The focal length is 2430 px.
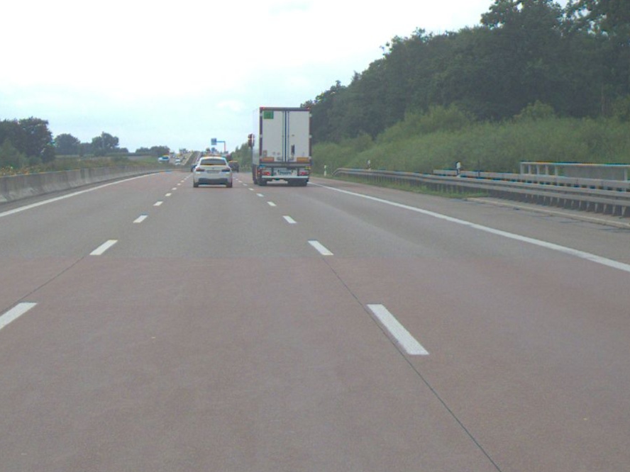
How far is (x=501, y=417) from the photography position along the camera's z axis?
1426 cm

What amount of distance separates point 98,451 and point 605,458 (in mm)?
2575

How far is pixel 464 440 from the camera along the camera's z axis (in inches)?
517

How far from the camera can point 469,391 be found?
15725 millimetres

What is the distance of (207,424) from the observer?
13771 millimetres

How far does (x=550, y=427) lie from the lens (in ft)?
45.2

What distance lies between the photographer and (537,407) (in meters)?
14.8

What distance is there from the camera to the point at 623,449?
12664 millimetres

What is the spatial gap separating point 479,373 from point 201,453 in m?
4.96

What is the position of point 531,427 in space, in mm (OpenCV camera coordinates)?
(1222, 1073, 13767)

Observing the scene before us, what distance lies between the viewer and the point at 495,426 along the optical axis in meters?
13.8

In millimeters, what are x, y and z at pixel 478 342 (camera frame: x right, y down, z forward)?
(1321, 859, 19718)

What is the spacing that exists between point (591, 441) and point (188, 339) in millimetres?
7211

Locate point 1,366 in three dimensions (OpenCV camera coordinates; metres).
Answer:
(-2.23, 0.93, 17.30)

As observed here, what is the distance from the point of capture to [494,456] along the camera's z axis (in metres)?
12.5
